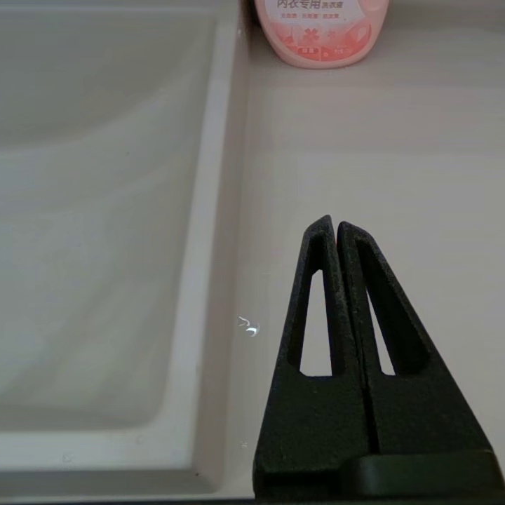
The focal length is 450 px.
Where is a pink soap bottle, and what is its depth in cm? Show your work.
Pixel: (321, 32)
Edges: (265, 34), (378, 34)
Size in pixels = 378 - 265 = 113 px
Actual size ~ 9.4 cm
Distance from the camera = focal length * actual size / size in pixels = 450 * 9.4 / 113 = 37.4 cm
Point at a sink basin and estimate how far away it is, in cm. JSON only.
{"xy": [53, 107], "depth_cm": 39.3}
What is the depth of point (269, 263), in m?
0.302
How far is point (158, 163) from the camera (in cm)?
36.1
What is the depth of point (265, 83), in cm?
38.7
